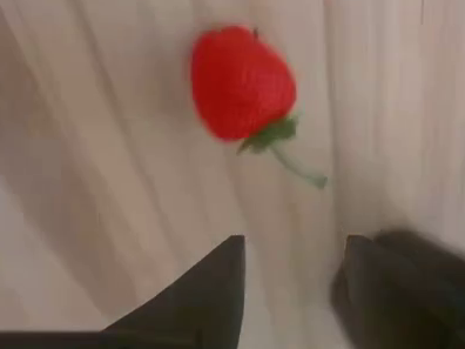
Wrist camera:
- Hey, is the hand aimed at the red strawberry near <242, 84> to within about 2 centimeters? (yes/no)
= no
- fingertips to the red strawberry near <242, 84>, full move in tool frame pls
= left: 1.8 centimeters, up: 4.2 centimeters and forward: 3.9 centimeters
